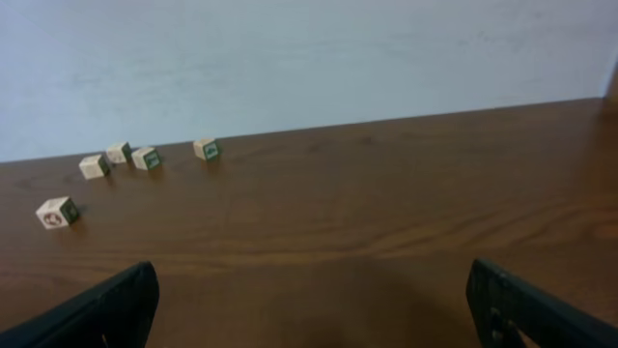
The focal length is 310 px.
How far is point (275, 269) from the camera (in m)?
0.322
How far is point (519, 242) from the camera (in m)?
0.316
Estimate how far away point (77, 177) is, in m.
0.544
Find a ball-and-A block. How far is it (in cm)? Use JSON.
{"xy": [56, 213], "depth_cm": 41.0}
